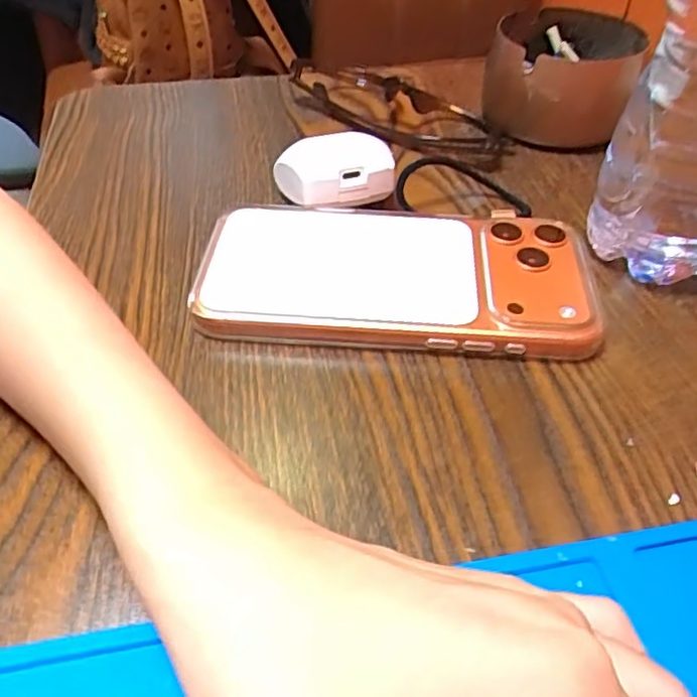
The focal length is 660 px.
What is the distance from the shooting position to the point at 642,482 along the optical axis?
0.724 ft

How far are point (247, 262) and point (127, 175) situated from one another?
0.096 metres

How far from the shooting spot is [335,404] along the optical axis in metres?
0.242

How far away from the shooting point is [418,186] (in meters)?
0.348

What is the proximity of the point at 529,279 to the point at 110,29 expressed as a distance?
3.133 ft

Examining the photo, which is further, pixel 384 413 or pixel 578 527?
pixel 384 413

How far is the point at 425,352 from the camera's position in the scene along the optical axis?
26.1 cm

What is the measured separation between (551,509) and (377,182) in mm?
173

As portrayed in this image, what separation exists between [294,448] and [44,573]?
0.278ft

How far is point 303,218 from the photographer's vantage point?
0.311m

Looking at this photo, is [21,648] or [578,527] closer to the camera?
[21,648]

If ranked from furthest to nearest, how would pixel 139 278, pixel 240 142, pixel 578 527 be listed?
pixel 240 142 → pixel 139 278 → pixel 578 527

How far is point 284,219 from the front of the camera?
1.021ft

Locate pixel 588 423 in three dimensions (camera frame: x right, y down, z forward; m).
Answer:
(0.086, 0.027, 0.237)

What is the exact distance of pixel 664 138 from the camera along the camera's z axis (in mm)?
268

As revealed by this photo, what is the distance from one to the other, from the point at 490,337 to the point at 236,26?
3.370ft

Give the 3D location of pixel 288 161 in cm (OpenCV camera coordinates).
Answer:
(-2.9, -9.1, 32.3)

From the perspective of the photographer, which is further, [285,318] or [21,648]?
[285,318]

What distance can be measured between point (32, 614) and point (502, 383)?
17.2cm

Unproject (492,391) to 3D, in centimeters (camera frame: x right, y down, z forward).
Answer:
(5.4, 1.6, 24.9)

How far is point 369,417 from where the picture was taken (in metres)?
0.237

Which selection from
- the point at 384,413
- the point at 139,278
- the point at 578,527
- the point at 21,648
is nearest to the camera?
the point at 21,648

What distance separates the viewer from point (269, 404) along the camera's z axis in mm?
242
